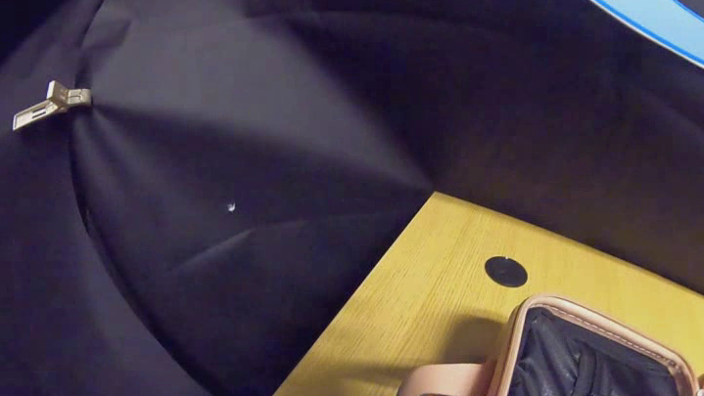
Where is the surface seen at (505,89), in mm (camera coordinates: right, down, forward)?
(142, -130, 268)

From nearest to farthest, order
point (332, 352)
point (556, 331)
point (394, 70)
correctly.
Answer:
point (556, 331) → point (332, 352) → point (394, 70)

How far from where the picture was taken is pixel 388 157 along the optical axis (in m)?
0.397

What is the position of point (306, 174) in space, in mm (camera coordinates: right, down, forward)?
(-57, -35, 395)

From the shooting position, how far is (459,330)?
0.253 m

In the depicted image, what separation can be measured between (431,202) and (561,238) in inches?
7.79

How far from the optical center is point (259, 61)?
1.049 ft

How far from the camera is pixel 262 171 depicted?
0.381 metres

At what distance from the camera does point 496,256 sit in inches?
13.45

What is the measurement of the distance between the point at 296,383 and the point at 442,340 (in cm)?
13.7

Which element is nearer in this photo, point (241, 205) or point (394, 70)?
point (394, 70)

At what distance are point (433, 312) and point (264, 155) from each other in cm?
27.8

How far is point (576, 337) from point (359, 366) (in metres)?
0.177

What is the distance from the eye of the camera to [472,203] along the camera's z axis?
1.376ft

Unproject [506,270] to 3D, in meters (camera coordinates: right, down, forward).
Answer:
(0.179, 0.091, 0.321)

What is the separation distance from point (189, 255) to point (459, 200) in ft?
1.281

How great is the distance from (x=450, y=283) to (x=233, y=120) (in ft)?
1.062

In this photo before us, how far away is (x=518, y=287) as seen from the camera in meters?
0.298

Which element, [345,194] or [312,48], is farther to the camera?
[345,194]

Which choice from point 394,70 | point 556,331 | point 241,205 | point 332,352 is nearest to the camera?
point 556,331

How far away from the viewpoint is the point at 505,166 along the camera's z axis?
0.329 metres

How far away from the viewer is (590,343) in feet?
0.517
